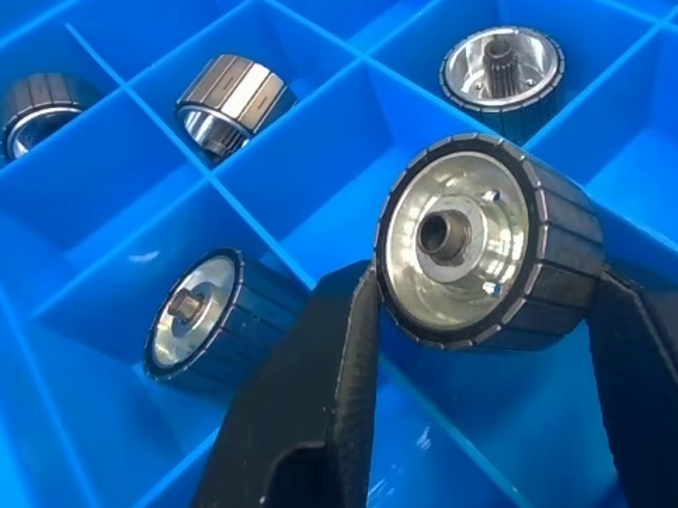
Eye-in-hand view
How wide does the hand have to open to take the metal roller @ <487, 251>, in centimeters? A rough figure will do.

Approx. 4 centimeters.

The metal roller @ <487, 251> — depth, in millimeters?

Approx. 91 millimeters.

